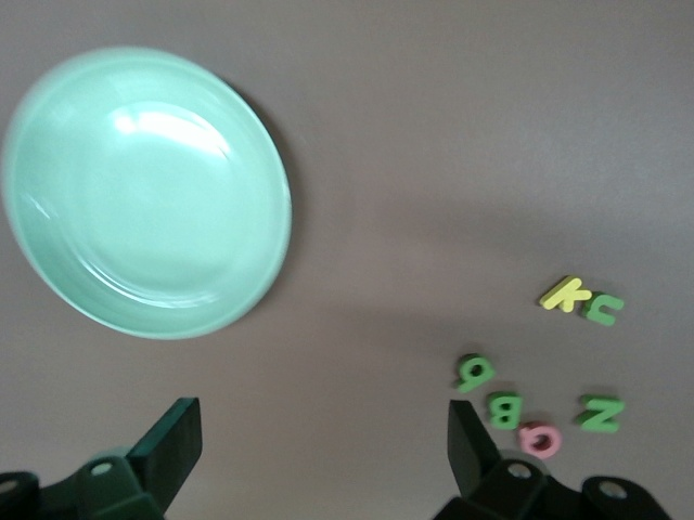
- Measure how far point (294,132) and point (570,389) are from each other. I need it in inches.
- about 12.2 in
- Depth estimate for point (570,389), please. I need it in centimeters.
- about 35.5 cm
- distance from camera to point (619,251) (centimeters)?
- about 32.4 cm
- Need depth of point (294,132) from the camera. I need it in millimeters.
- about 304 mm
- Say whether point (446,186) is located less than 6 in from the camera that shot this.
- no
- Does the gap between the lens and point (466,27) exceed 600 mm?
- no
